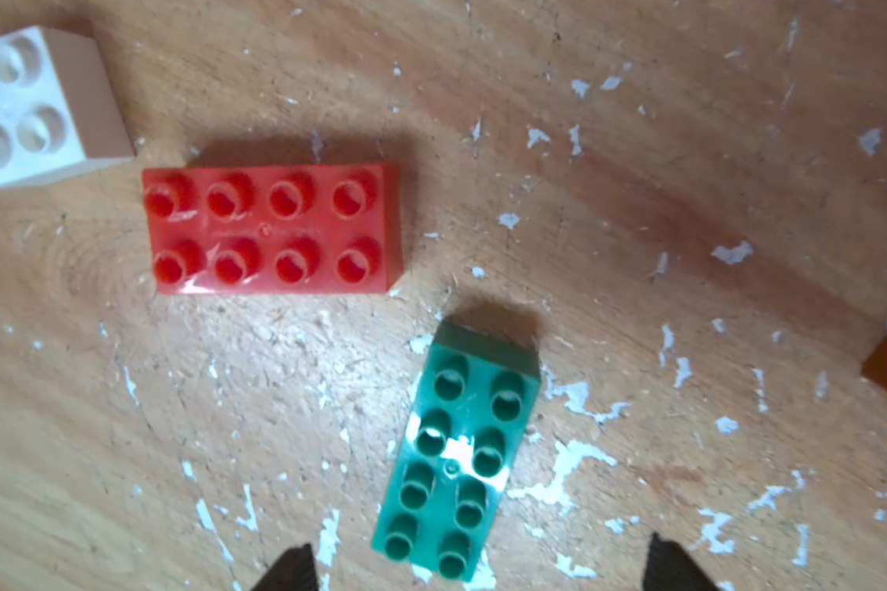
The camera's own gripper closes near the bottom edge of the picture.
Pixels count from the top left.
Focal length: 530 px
| vertical error from the tool axis to the red brick @ (274,232), wrist view | 4 cm up |
| side shift to align with the white brick @ (26,105) | 12 cm left |
| up/down move to align with the white brick @ (26,105) (tool frame) | 6 cm up |
| L/R offset from the fingertips to the red brick @ (274,232) | 5 cm left |
| claw tip to the green brick @ (460,460) distance | 5 cm |
